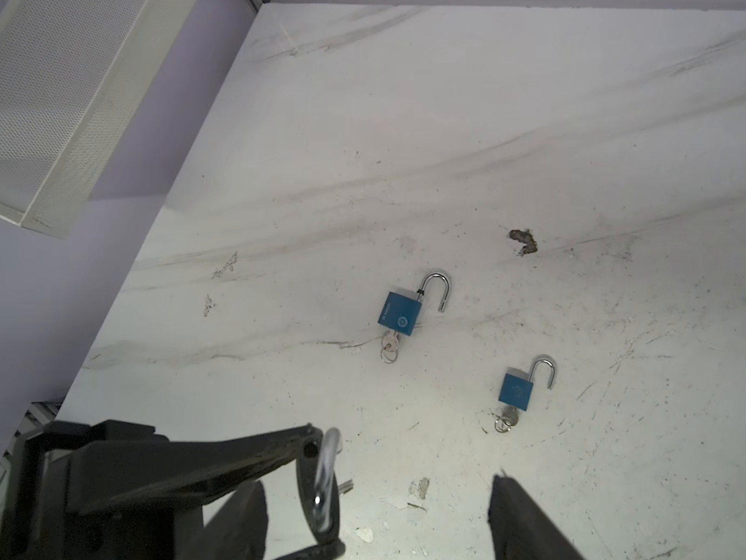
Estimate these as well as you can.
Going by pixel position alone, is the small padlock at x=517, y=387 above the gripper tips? yes
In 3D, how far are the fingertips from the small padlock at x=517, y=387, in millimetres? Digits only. 266
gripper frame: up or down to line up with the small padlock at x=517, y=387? down
